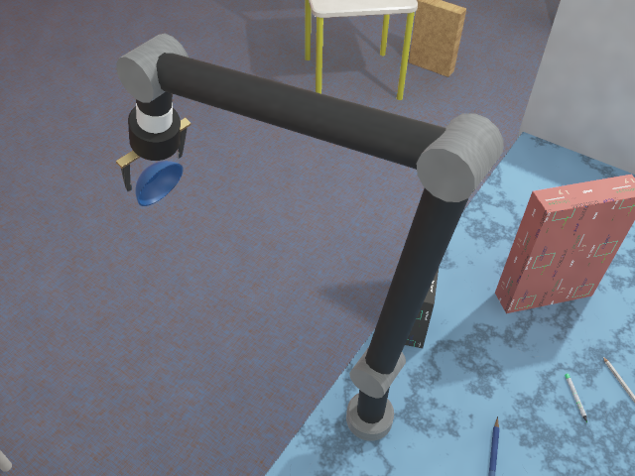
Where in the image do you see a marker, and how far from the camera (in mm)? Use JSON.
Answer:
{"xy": [494, 449], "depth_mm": 1091}

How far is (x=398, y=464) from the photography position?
1.082 meters

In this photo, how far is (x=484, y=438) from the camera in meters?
1.115

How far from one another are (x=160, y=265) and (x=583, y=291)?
143.1cm

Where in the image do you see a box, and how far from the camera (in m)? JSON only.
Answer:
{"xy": [567, 242], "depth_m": 1.159}

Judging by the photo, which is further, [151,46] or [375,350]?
[375,350]

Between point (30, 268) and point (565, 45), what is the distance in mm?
1832

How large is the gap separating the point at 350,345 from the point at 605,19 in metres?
1.158

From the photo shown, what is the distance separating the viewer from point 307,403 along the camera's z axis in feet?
6.104

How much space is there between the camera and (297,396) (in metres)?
1.875

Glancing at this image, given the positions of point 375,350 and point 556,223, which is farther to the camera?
point 556,223

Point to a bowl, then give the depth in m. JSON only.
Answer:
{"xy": [158, 181], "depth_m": 1.080}

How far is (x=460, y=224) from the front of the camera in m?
1.469

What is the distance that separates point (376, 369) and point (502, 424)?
33.2cm

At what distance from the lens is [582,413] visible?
45.01 inches

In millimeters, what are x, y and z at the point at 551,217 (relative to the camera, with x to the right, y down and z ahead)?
(407, -35, 1090)

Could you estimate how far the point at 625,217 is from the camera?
3.760 ft

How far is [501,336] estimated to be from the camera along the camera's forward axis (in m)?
1.261

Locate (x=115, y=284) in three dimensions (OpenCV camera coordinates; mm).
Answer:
(-693, 158, 2149)

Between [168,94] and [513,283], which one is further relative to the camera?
[513,283]
